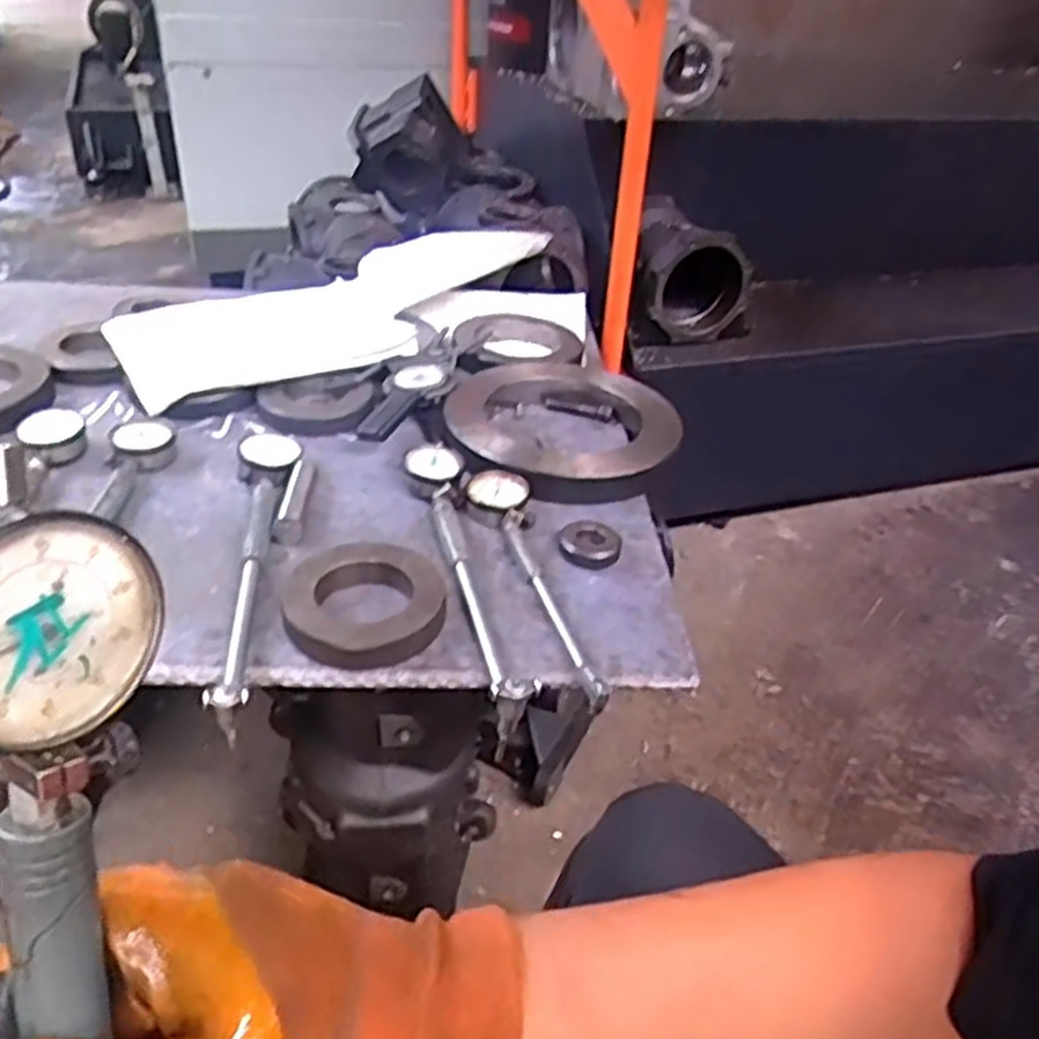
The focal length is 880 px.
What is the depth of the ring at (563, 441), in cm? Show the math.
Opposite edges: (443, 419), (682, 440)
True size ≈ 24.2 cm
Size in the image = sqrt((682 - 443)^2 + (440 - 419)^2) = 240 px
Depth = focal length * true size / size in the image = 880 * 24.2 / 240 = 88.7 cm
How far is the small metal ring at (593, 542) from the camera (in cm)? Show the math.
Opposite edges: (558, 544), (621, 544)
True size ≈ 5.4 cm
Size in the image = 621 - 558 = 63 px
Depth = focal length * true size / size in the image = 880 * 5.4 / 63 = 75.4 cm
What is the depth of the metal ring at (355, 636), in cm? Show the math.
Opposite edges: (281, 606), (445, 606)
True size ≈ 12.1 cm
Size in the image = 445 - 281 = 164 px
Depth = focal length * true size / size in the image = 880 * 12.1 / 164 = 64.9 cm
